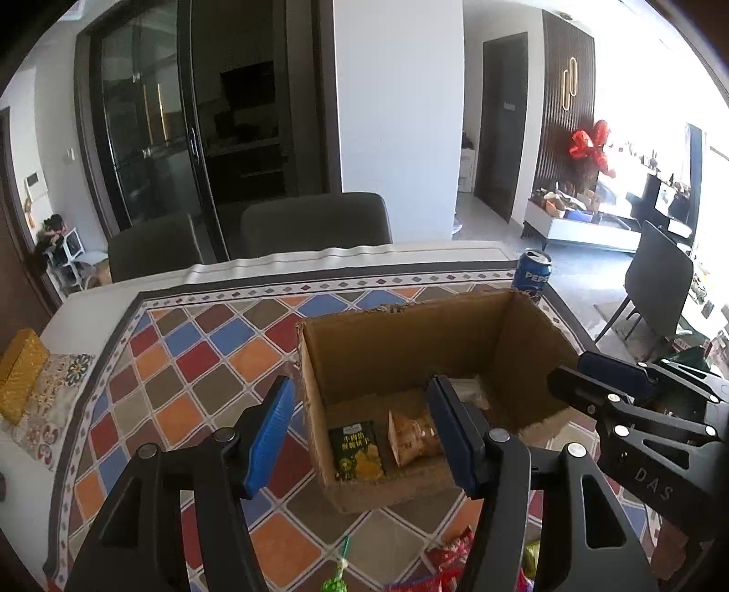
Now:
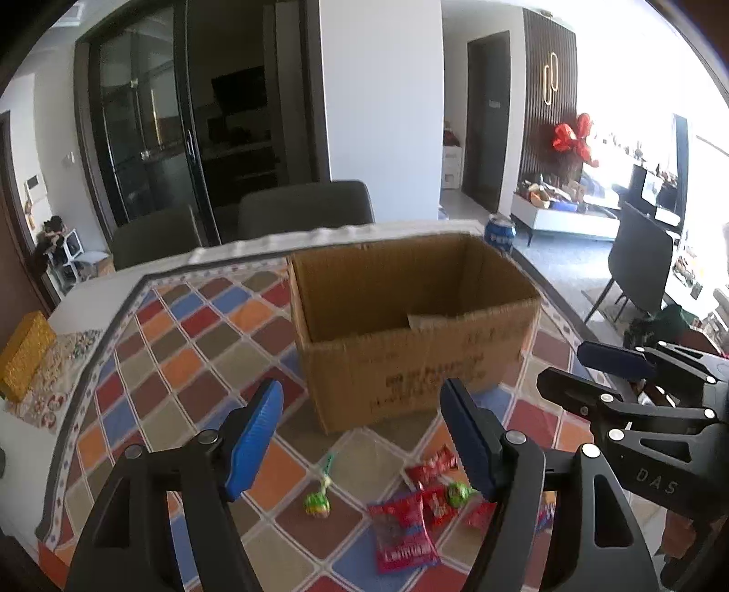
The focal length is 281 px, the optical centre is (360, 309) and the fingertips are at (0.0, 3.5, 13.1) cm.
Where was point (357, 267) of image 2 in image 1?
[379, 330]
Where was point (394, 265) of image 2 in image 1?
[422, 328]
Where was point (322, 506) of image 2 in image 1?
[339, 589]
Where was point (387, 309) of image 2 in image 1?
[412, 372]
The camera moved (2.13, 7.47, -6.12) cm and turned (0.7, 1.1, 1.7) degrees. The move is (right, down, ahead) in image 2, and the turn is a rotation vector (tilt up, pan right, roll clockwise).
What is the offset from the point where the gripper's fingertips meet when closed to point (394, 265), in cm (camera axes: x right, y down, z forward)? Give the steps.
Same point in image 1: (422, 328)
Lens distortion: small
Without the rotation = (422, 328) rotated by (-0.7, -1.1, -1.7) degrees = (417, 330)
Parallax in y = 330 − 265 = 65 px
Pixels from centre = 330 − 309 = 21 px
Depth = (focal length × move down − pixels from centre × move ahead) ÷ parallax = (281 × 7.47 − 21 × (-6.12)) ÷ 65 = (2099.07 − (-128.52)) ÷ 65 = 2227.59 ÷ 65 = 34.3 cm
Right of the camera = (x − centre x) × depth ÷ focal length = (394 − 360) × 34.3 ÷ 281 = 4.2 cm
Down from the camera = (y − centre y) × depth ÷ focal length = (265 − 309) × 34.3 ÷ 281 = -5.4 cm
Offset = (right, down, depth) − fingertips = (4.2, -5.4, 34.3) − (0.0, 3.5, 13.1) = (4.2, -8.9, 21.2) cm
Between the fingers? no
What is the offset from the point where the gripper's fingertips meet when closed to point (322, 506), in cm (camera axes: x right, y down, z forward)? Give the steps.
Same point in image 1: (339, 589)
Lens distortion: too large to triangulate
Depth ≈ 21.3 cm
Right of the camera ≈ -3.5 cm
Down from the camera ≈ 18.3 cm
Offset = (right, down, depth) − fingertips = (-3.5, 18.3, 21.3) − (0.0, 3.5, 13.1) = (-3.5, 14.8, 8.2) cm
Between the fingers? no
